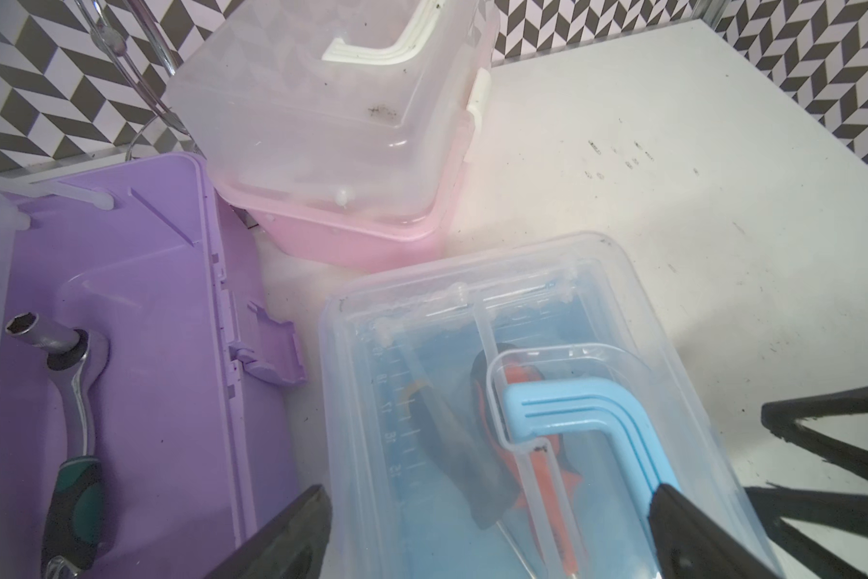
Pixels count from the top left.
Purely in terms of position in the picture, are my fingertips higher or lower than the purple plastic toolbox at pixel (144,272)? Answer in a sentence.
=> In the picture, the fingertips appear lower than the purple plastic toolbox at pixel (144,272).
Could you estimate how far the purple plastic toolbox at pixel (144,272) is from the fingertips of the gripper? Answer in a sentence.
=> Distance is 33.2cm.
